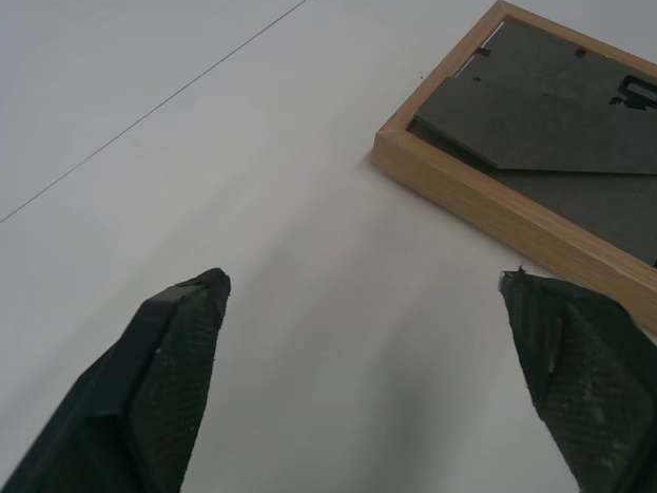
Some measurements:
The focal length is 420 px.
Is the spot at pixel <20, 224> nearer to the point the photo was taken from than the spot at pixel <81, 382>? Return a boolean. False
Is the spot at pixel <537, 38> nearer to the point the photo was taken from than the spot at pixel <190, 232>? Return a boolean. False
How much distance separates the camera from the spot at pixel <442, 141>? Use cm. Use a full sentence. The photo places the spot at pixel <442, 141> at a depth of 17.6 cm.
How far back from the lens is the spot at pixel <109, 168>? Use cm. Use a full sentence. From where the picture was taken, the spot at pixel <109, 168> is about 20.1 cm away.
Where along the depth axis is the spot at pixel <307, 247>, counting from the camera? Use cm. Use a full sentence. Measured from the camera, the spot at pixel <307, 247> is 18.1 cm away.
